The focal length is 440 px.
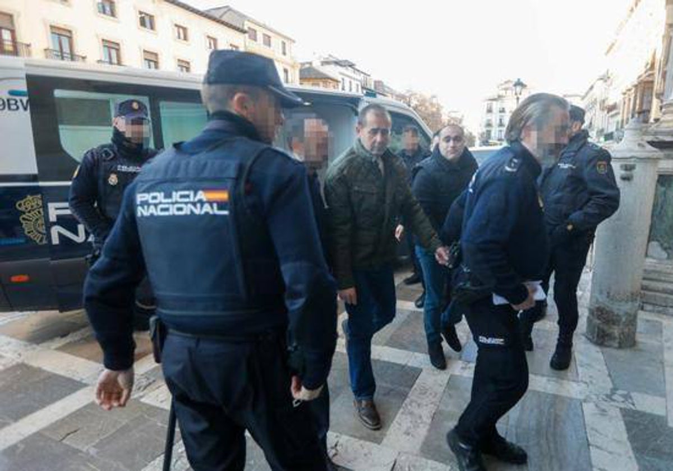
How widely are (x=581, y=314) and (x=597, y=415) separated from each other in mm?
1935

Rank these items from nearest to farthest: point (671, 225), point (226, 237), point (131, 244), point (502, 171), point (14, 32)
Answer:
point (226, 237) → point (131, 244) → point (502, 171) → point (671, 225) → point (14, 32)

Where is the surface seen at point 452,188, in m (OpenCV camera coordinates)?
(1.04, -0.42, 3.93)

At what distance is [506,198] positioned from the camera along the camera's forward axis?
6.50 feet

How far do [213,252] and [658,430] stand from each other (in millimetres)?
2936

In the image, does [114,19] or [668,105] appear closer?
[668,105]

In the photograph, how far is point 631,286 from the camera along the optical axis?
146 inches

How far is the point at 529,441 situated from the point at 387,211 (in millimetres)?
1620

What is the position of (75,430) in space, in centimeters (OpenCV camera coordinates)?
(-170, 127, 285)

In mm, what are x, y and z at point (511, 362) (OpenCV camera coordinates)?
(858, 622, 2145)

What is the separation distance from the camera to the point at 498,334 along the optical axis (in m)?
2.15

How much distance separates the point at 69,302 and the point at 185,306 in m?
3.30

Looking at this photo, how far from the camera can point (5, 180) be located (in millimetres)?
3602

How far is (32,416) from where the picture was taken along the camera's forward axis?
3016 millimetres

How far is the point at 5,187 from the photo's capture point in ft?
11.8

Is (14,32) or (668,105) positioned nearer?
(668,105)

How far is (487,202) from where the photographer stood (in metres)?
2.03

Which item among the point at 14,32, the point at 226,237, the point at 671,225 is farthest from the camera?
the point at 14,32

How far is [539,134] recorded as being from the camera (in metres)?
2.09

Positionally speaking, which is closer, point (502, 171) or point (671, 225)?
point (502, 171)

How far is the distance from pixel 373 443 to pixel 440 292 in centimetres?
132

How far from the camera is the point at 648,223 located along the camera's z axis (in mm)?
3600

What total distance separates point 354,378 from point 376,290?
0.58m
